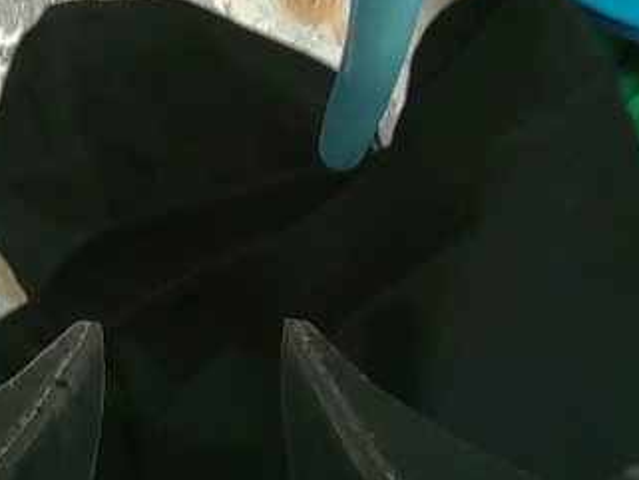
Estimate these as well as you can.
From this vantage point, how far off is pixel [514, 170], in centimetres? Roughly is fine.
Maybe 18 centimetres.
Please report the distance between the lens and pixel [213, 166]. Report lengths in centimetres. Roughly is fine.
Roughly 30 centimetres from the viewpoint.
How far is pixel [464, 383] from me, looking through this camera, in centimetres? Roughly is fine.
Close to 18 centimetres.
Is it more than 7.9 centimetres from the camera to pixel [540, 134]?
yes
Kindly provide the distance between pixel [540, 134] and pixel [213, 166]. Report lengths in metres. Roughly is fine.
Approximately 0.15 metres.
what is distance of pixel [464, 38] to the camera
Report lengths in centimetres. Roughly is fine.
Pixel [464, 38] sits about 20 centimetres away.
